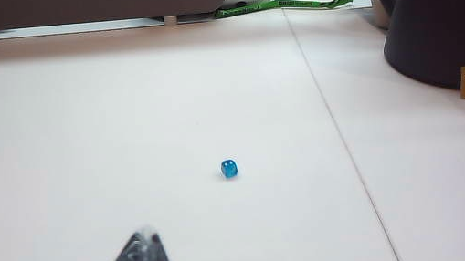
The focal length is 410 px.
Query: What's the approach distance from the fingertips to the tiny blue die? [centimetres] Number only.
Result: 21.2
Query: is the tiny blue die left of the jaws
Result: No.
